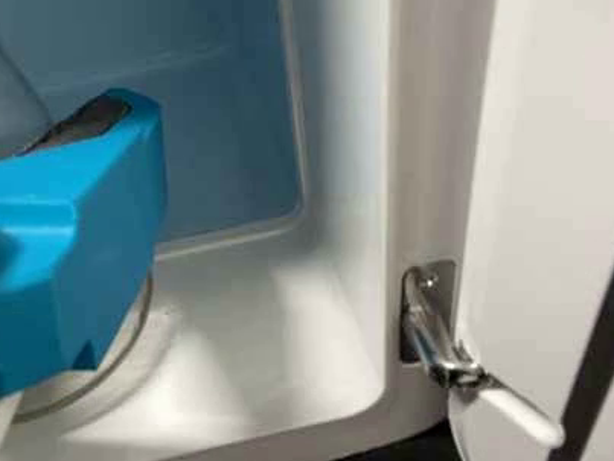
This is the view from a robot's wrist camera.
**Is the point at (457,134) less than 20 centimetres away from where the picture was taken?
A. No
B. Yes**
B. Yes

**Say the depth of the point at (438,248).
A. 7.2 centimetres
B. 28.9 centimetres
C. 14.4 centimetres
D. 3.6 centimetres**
C. 14.4 centimetres

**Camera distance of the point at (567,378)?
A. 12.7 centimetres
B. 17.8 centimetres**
A. 12.7 centimetres

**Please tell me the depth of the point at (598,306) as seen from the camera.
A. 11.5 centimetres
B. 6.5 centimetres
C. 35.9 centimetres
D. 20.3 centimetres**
A. 11.5 centimetres

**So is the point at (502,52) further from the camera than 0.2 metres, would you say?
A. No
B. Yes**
A. No

